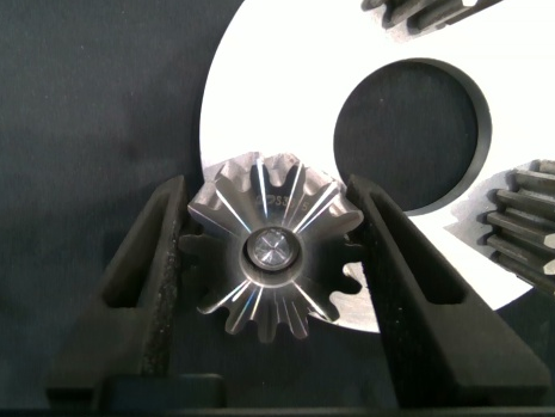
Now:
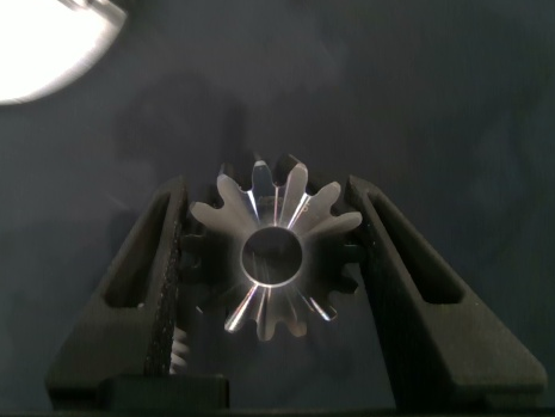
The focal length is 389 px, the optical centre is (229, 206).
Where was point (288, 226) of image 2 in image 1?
moved
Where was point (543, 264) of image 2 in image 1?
out of view
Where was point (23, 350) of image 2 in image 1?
out of view
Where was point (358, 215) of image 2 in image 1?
on the gripper
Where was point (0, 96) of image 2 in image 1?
[351, 322]
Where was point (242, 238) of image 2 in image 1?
moved
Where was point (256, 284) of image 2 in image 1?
moved
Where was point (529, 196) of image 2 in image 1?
out of view
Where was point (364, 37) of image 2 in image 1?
out of view
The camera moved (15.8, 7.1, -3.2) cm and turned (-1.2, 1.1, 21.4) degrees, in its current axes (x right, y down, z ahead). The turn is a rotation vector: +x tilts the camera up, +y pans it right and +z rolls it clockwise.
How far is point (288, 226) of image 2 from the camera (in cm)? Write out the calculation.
In image 1: it moved, so can't triangulate
Depth by eye ≈ 9.9 cm
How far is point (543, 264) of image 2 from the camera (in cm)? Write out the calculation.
In image 1: out of view, so can't triangulate
Depth by eye ≈ 22.1 cm
